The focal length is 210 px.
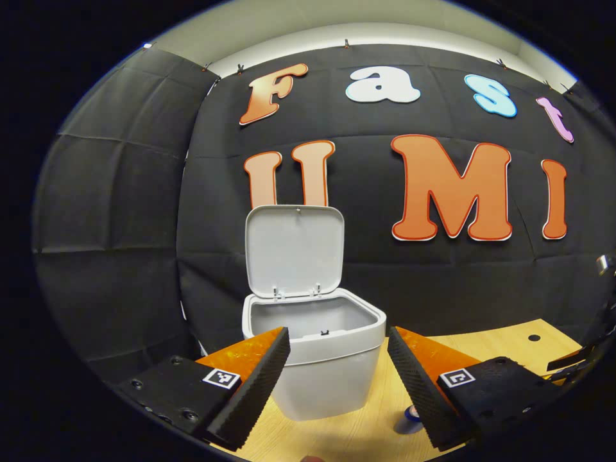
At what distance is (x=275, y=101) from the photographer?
0.691m

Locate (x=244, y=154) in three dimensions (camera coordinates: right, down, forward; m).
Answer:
(-0.261, -0.345, 0.745)

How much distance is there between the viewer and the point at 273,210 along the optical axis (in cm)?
44.1

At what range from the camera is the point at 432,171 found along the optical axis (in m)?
0.478

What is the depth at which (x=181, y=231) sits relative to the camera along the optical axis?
81.6cm

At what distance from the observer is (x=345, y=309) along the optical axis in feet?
1.594

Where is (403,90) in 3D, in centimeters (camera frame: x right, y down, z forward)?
(30.4, -55.8, 49.1)

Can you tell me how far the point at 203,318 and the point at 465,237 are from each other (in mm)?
1138

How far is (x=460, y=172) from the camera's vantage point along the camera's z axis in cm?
44.5

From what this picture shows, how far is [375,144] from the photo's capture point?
1.773ft

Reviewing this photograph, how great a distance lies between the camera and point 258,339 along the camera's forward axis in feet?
0.400

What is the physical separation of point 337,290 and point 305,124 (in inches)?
24.42

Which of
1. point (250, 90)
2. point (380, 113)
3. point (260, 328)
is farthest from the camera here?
point (250, 90)

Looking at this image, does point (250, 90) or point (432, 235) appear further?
point (250, 90)

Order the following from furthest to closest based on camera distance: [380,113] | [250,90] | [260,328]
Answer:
[250,90]
[380,113]
[260,328]

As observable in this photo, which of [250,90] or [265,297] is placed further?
[250,90]

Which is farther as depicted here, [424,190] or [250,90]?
[250,90]

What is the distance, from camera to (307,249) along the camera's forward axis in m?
0.479

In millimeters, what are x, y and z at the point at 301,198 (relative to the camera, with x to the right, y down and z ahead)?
(-21, -119, 657)

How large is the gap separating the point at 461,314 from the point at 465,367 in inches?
26.76

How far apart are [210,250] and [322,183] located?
1.836 feet

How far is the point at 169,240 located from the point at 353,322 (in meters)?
0.837

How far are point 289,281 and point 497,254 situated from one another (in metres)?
0.624
